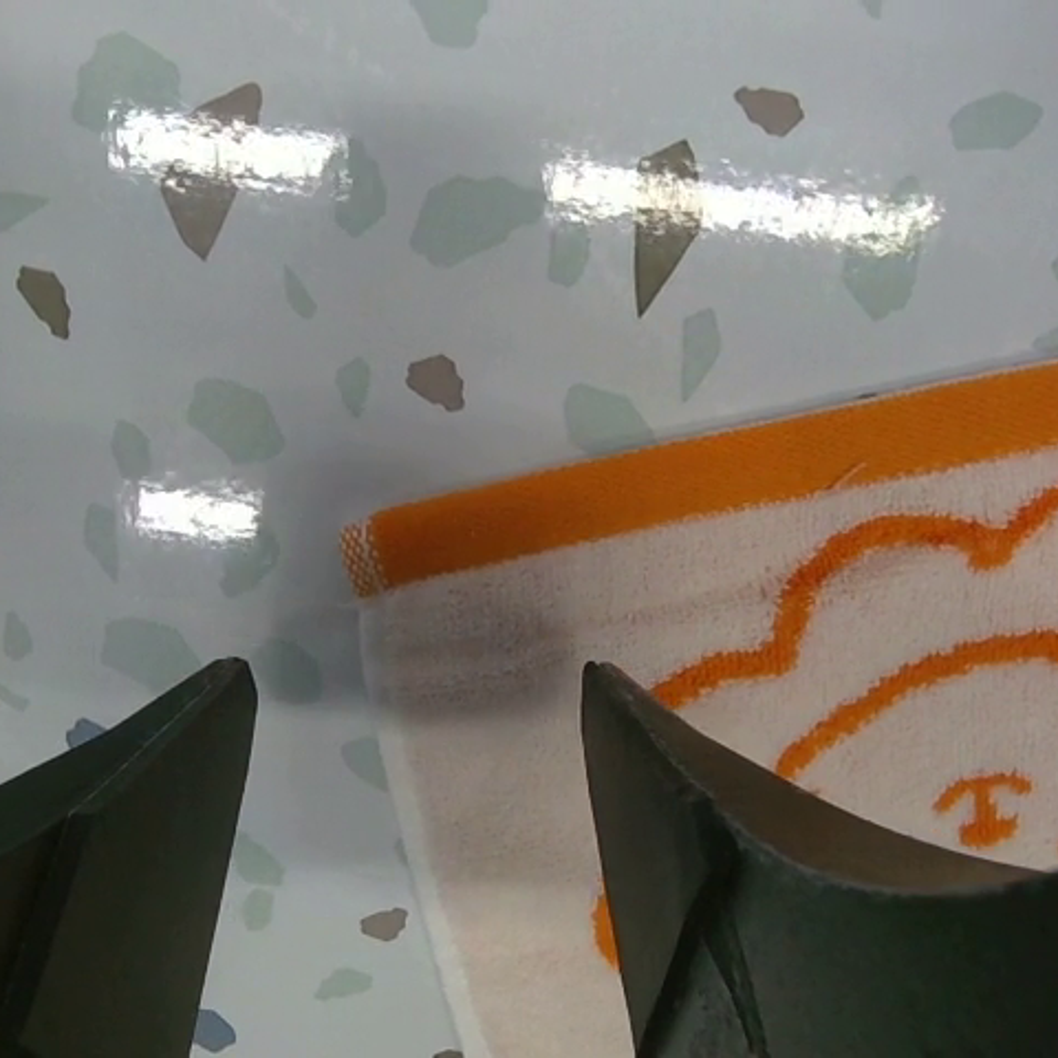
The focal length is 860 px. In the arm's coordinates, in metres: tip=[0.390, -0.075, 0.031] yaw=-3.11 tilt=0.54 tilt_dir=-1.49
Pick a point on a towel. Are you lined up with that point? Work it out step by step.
Towel: pixel (884, 594)
Going straight down, the gripper lands at: (420, 635)
Error right in the picture ≈ 0.088 m
Error up in the picture ≈ 0.009 m
Picture right, in the arm's axes = (cos(yaw), sin(yaw)) = (cos(-3.11), sin(-3.11)) = (-1.000, -0.032)
Picture up, in the arm's axes = (-sin(yaw), cos(yaw)) = (0.032, -1.000)
Move = error right × picture right + error up × picture up = 0.088 × (-1.000, -0.032) + 0.009 × (0.032, -1.000) = (-0.088, -0.012) m
Target = tip + move = (0.390, -0.075) + (-0.088, -0.012) = (0.302, -0.087) m
Length of the move = √((-0.088)² + (-0.012)²) = 0.089 m
Lined up (within 0.02 m)? 0.089 ≥ 0.02, so no
